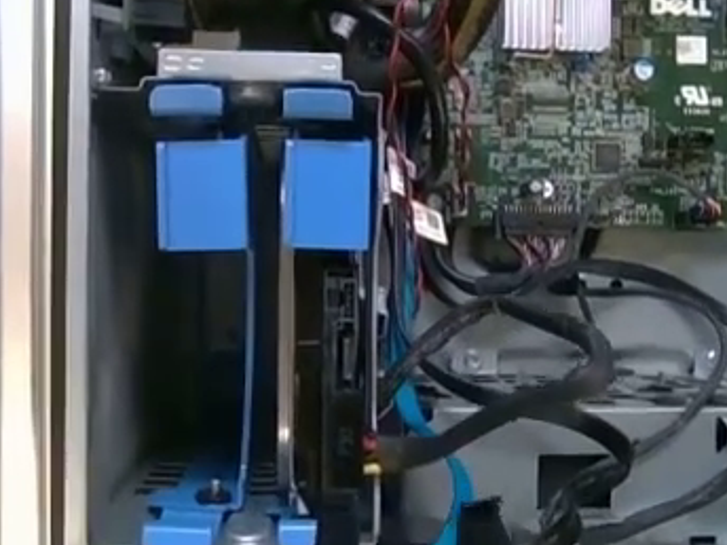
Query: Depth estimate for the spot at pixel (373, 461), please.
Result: Approximately 20.1 cm
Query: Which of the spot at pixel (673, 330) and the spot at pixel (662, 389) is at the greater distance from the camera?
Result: The spot at pixel (673, 330)
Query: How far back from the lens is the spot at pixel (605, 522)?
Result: Approximately 26.5 cm
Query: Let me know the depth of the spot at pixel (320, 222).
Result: Approximately 20.1 cm
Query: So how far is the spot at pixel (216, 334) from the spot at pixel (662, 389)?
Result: Approximately 17.4 cm
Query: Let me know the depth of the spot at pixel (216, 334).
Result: Approximately 34.0 cm
